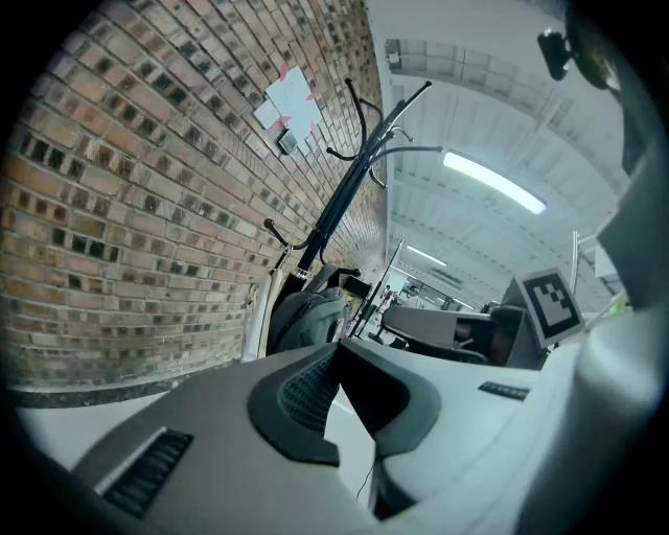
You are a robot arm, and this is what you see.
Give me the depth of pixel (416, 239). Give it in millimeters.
around 3624 mm
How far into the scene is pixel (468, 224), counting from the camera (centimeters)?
around 217.1 cm
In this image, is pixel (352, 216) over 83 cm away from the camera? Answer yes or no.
yes
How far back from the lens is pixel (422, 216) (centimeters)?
around 276.1 cm
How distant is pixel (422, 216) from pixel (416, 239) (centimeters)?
around 96.6 cm
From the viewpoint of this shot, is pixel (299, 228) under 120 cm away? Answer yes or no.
yes
